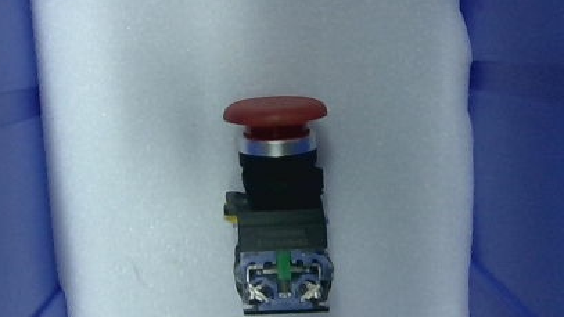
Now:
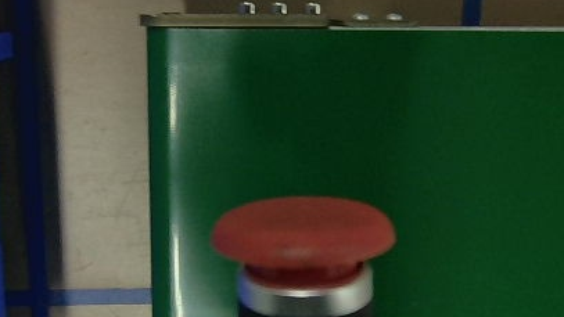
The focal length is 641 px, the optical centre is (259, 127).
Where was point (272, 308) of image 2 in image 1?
moved
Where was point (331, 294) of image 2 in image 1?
moved
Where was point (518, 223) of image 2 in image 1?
out of view
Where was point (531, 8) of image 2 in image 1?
out of view
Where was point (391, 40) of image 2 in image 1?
out of view
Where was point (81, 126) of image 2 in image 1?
out of view
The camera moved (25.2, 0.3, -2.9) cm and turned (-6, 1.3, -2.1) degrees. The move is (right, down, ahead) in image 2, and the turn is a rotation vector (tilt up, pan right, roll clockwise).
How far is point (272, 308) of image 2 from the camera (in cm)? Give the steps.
Same point in image 1: it moved, so can't triangulate
Estimated depth ≈ 15.2 cm
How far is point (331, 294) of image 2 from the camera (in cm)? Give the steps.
Same point in image 1: it moved, so can't triangulate
Estimated depth ≈ 15.0 cm
